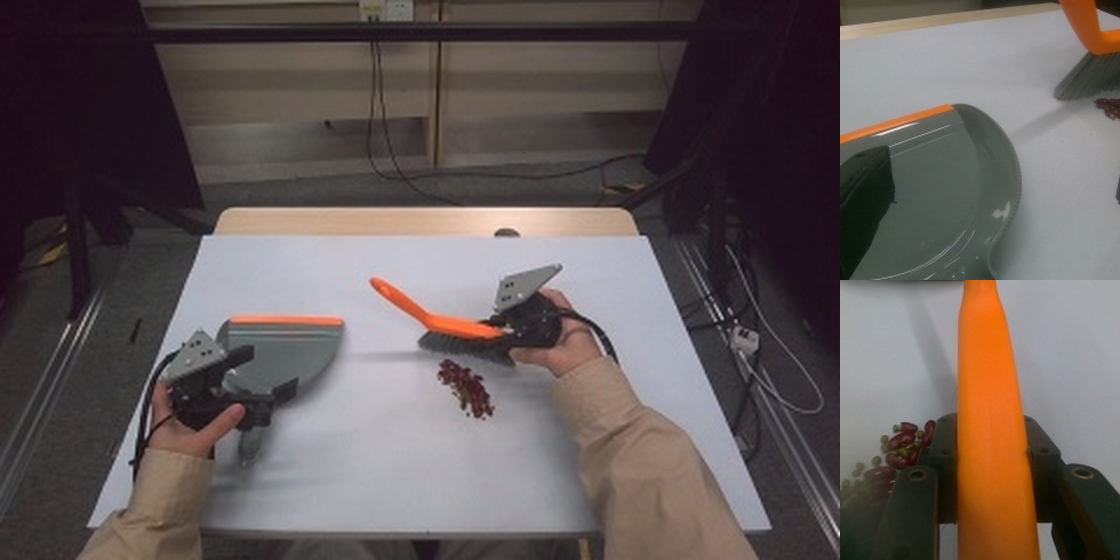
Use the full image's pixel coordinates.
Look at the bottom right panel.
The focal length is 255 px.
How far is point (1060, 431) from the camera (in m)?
0.162
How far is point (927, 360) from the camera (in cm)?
18.8
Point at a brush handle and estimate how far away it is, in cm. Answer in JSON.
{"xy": [988, 425], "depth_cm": 8.5}
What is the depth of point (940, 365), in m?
0.186
